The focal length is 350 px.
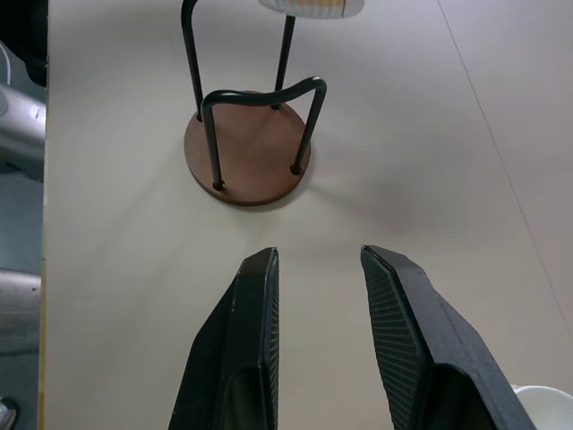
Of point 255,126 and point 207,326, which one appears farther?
point 255,126

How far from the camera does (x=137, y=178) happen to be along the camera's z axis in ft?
0.96

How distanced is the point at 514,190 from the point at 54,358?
0.41 meters

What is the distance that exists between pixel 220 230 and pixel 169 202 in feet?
0.16

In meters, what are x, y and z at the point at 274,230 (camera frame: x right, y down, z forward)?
(-0.006, 0.013, 0.292)

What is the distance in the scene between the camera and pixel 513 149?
349 millimetres

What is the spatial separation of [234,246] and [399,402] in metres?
0.22

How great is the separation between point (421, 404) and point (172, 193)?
0.26 metres

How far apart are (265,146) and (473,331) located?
25.7 cm

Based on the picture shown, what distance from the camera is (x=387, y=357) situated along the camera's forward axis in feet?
0.26

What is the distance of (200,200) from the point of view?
0.962 feet

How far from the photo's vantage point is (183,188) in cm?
29.4

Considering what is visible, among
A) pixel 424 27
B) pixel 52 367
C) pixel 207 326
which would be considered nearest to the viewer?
pixel 207 326

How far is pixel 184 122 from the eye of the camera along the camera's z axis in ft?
1.02

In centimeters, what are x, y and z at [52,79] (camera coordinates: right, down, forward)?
(-20.7, -12.3, 31.5)

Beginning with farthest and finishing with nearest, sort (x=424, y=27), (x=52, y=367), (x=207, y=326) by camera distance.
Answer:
(x=424, y=27)
(x=52, y=367)
(x=207, y=326)

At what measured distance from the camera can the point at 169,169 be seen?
29.7cm

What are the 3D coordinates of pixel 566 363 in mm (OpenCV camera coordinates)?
(242, 126, 297)

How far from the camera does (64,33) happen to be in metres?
0.33

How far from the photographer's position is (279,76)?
28.4 centimetres

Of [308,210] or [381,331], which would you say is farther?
[308,210]

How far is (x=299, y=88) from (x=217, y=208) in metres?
0.14
